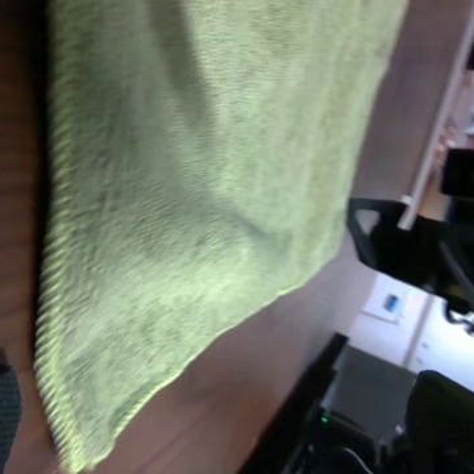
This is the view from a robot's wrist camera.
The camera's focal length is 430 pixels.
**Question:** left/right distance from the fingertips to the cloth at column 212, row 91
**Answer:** 0.2 centimeters to the right

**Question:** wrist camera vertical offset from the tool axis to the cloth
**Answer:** 5.5 centimeters up

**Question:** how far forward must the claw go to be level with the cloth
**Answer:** 6.3 centimeters

